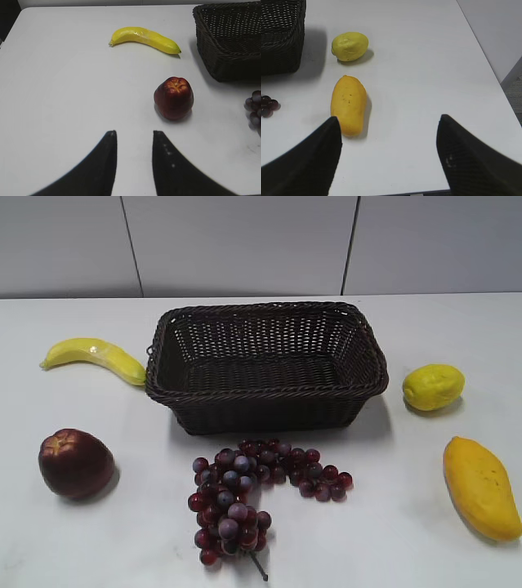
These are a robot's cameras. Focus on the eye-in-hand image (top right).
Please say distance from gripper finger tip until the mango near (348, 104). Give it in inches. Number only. 9.0
